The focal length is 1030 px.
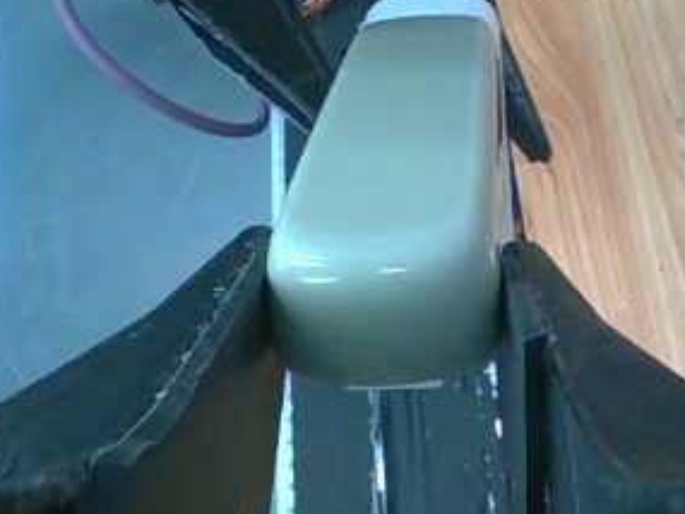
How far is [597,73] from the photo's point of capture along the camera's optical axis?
44.3 cm

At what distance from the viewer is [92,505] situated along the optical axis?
0.070 metres

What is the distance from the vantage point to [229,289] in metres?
0.121

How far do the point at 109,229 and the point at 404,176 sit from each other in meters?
0.556

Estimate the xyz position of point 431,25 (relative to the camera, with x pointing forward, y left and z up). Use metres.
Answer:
(0.189, -0.017, 0.043)

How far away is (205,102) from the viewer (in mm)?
632

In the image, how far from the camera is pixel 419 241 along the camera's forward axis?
0.409 feet

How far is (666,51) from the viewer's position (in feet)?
1.379

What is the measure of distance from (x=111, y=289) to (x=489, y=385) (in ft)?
0.966

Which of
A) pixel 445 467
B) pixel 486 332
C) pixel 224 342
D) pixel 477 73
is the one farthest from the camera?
pixel 445 467

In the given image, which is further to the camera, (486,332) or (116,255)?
(116,255)

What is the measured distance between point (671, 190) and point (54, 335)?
424 mm

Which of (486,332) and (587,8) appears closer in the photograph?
(486,332)

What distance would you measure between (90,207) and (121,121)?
0.061 metres

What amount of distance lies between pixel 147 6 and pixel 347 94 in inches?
23.17

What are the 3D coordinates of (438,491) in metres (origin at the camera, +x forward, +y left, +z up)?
(0.443, -0.041, -0.097)

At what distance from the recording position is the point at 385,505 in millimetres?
458

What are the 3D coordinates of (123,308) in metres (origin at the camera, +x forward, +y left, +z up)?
(0.635, 0.128, -0.029)

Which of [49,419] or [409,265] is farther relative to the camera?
[409,265]

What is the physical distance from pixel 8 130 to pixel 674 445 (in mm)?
796

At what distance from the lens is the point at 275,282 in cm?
12.7

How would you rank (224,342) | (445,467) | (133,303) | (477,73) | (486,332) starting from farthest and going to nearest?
(133,303)
(445,467)
(477,73)
(486,332)
(224,342)

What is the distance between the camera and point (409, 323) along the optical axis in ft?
0.409
